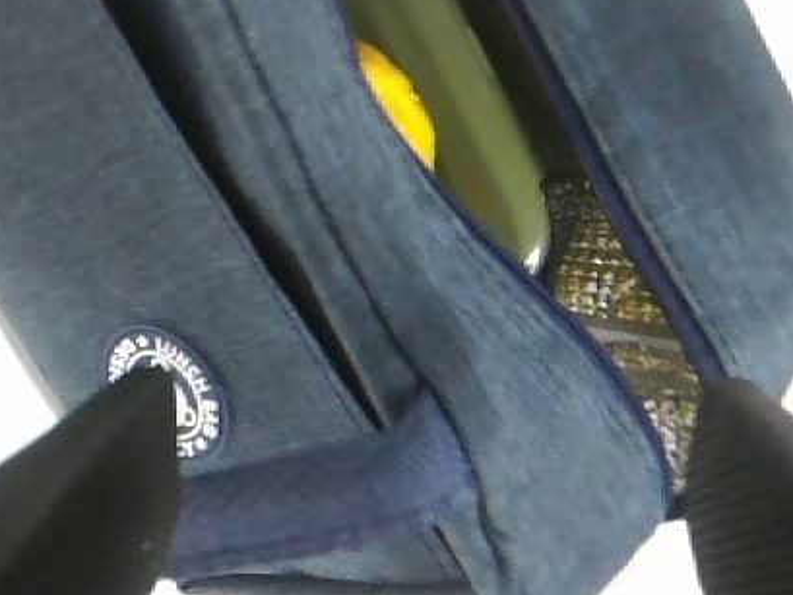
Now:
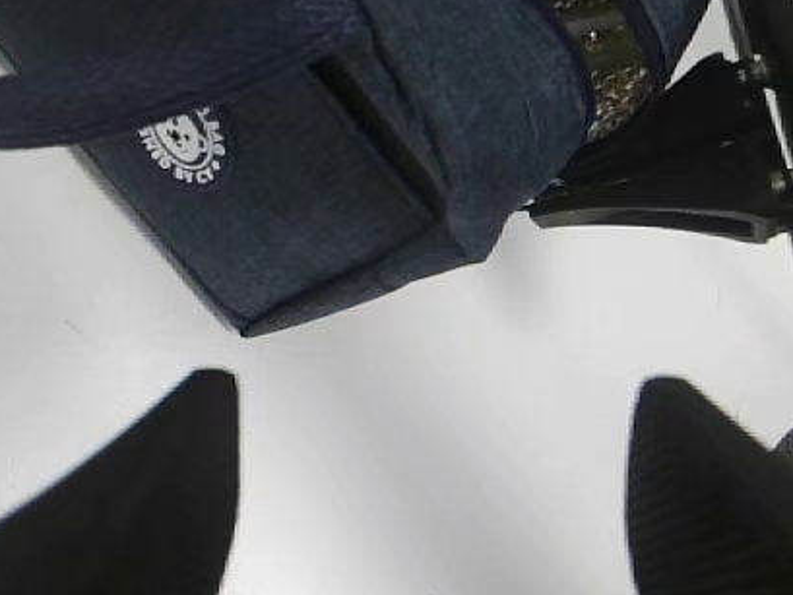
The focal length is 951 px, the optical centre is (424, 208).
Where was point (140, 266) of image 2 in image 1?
hidden
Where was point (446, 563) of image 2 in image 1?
out of view
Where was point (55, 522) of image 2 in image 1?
on the gripper
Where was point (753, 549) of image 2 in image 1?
on the gripper
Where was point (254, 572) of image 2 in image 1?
out of view
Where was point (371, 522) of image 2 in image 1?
out of view
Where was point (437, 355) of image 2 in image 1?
hidden
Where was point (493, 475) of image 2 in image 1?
out of view
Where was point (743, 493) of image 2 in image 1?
on the gripper
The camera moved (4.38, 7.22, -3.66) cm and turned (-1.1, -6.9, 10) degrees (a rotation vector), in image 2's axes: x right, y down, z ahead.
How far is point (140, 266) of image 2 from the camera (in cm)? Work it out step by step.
In image 1: hidden, so can't triangulate
Depth by eye: about 35.8 cm
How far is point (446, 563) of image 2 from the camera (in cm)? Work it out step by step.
In image 1: out of view, so can't triangulate
Depth by eye: about 38.1 cm
